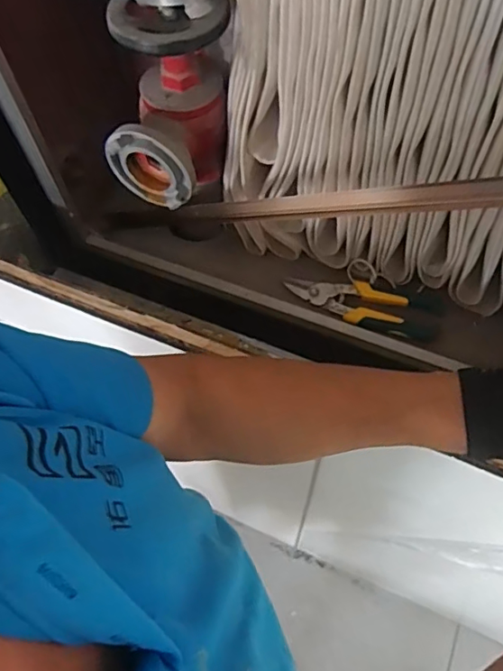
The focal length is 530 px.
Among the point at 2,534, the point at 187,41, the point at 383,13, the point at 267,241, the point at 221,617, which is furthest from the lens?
the point at 267,241

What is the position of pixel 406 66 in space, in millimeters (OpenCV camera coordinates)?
(136, -237, 468)

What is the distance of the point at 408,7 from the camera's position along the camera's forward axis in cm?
42.6

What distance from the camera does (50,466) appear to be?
0.237 metres

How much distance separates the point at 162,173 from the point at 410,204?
0.297m

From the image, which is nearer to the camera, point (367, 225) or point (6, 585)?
point (6, 585)

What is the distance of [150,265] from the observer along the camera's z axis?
0.726 metres

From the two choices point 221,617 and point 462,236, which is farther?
point 462,236

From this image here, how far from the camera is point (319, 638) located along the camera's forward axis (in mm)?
1272

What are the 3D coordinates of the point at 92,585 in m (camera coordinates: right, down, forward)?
(-0.055, 0.086, 0.182)

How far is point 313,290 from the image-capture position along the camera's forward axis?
0.713 meters

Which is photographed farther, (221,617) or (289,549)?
(289,549)

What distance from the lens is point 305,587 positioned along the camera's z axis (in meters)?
1.343

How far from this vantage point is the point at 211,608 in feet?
0.992

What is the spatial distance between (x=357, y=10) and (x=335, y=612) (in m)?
1.274

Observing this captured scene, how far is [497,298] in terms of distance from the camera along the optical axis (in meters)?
0.664

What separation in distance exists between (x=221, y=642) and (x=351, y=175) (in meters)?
0.474

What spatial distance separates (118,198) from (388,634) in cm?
111.0

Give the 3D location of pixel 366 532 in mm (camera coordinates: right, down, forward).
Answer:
(199, 340, 918)

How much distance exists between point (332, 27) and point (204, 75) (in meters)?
0.183

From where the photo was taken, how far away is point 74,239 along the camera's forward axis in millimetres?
746

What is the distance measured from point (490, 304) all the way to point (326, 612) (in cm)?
95.7

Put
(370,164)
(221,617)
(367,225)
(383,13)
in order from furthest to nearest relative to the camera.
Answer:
1. (367,225)
2. (370,164)
3. (383,13)
4. (221,617)
